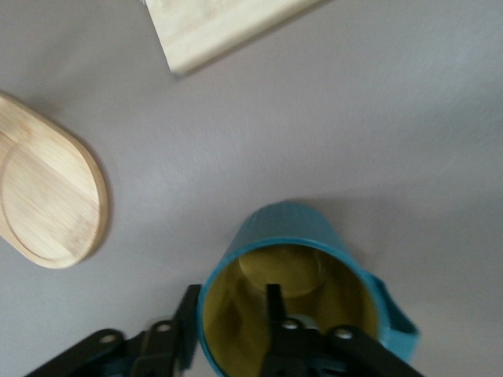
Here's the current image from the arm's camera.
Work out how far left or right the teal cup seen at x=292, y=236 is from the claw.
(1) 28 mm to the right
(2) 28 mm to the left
(1) 28 mm to the right
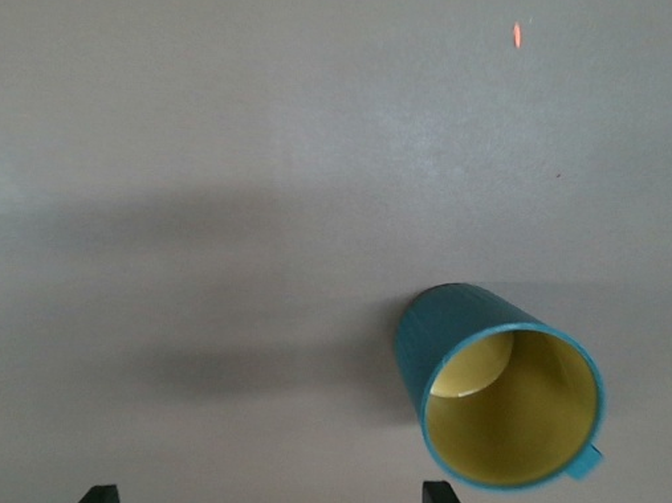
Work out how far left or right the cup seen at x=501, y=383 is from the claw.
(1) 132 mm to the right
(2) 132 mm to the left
(1) 132 mm to the right
